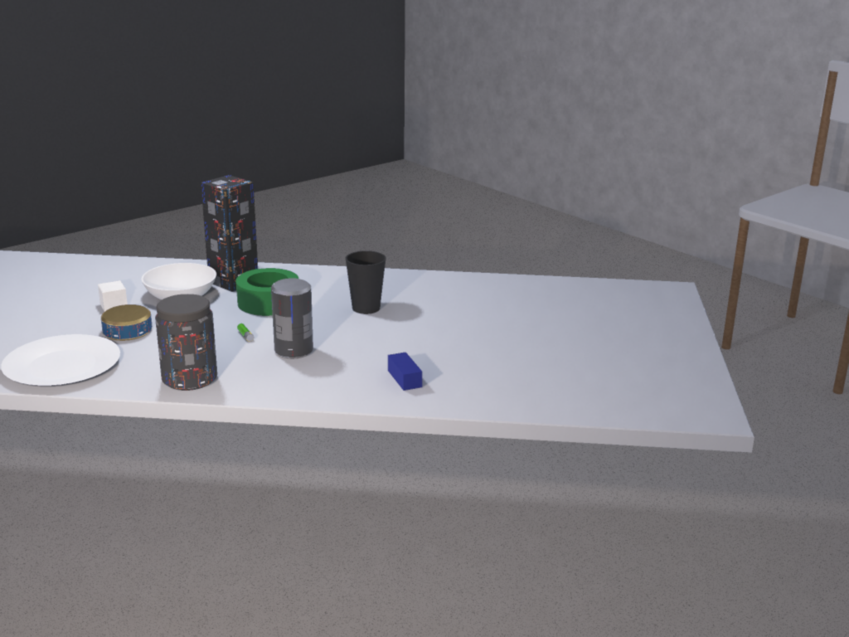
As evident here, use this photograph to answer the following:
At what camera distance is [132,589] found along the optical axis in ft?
7.190

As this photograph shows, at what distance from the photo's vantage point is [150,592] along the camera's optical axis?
218.3cm

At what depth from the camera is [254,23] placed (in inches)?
173.46

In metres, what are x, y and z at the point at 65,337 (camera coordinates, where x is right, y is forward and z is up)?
(-0.611, 1.779, -0.032)

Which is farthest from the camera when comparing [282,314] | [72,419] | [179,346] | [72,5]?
[72,5]

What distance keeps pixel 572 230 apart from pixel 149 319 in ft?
8.912

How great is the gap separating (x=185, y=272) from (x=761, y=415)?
1.694 m

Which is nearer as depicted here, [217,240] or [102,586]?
[217,240]

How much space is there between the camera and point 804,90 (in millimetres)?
3505

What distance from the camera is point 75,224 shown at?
4.163 metres

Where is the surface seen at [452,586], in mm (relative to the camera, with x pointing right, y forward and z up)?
(59, 2213, -569)

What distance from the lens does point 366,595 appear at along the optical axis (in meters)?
2.183

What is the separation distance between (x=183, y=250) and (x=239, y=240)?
2.110 m

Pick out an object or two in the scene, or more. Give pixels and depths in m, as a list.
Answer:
- block [405, 371]: 1.648 m
- cup [366, 280]: 1.880 m

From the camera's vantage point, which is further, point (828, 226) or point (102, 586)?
point (828, 226)

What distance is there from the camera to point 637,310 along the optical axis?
6.391ft

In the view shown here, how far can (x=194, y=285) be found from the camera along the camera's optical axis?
200.9cm

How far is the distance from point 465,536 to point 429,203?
2.414m
